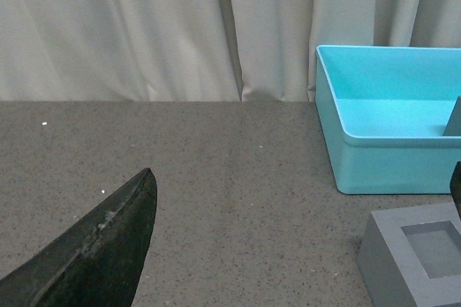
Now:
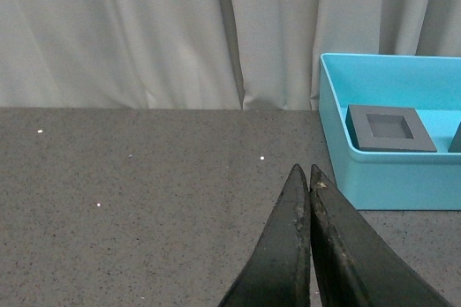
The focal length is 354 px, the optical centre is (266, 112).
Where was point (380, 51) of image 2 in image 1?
[374, 43]
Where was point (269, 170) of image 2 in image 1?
[268, 158]
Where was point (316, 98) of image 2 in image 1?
[313, 89]
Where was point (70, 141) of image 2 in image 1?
[74, 133]
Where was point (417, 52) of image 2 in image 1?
[411, 43]
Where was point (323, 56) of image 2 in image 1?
[319, 47]
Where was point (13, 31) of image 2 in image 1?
[18, 26]
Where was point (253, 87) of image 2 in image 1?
[251, 80]
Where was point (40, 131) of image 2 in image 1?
[44, 123]
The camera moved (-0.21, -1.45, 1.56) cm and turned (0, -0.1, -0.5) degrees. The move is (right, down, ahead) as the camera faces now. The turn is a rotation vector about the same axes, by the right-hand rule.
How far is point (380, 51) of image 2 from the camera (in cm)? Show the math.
Match in image 1: (374, 43)
Lens distortion: small
Without the rotation = (374, 43) rotated by (0, 0.1, 0.5) degrees = (375, 44)
Shift in y = 44 - 51 = -7 px, too small to triangulate
Depth by eye ≈ 58.7 cm
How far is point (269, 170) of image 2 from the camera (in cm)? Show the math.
Match in image 1: (268, 158)
Lens distortion: small
Without the rotation = (268, 158) rotated by (0, 0.1, 0.5) degrees = (268, 158)
Shift in y = 158 - 170 = -12 px
Pixels from centre = 158 - 112 = 46 px
Depth = (focal length × move down - pixels from centre × move ahead) / shift = (354 × (-1.45) - 46 × 1.56) / (-12) = (-513.3 - 71.76) / (-12) = -585.06 / (-12) = 48.8 cm
